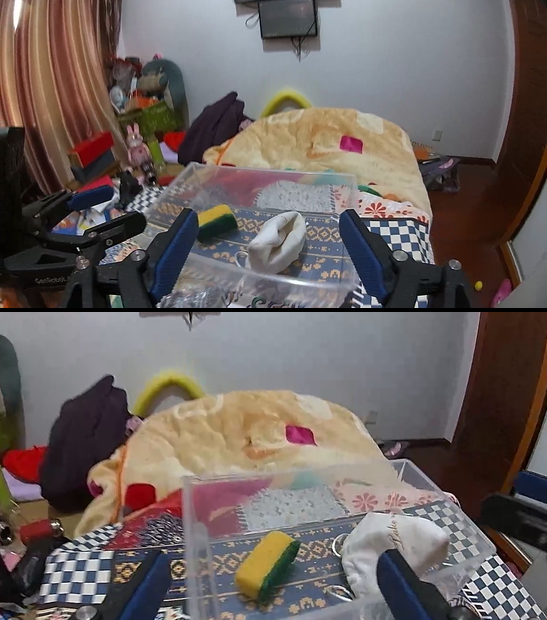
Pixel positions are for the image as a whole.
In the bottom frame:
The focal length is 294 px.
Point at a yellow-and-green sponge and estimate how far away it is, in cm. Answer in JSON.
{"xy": [267, 566], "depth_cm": 23.3}
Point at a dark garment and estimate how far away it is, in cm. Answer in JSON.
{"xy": [83, 448], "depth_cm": 65.6}
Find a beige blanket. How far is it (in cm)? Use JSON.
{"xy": [254, 438], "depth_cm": 75.8}
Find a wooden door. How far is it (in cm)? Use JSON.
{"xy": [508, 332], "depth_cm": 139.5}
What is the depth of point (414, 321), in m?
1.603
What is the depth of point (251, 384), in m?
1.562
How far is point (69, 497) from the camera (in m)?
0.634
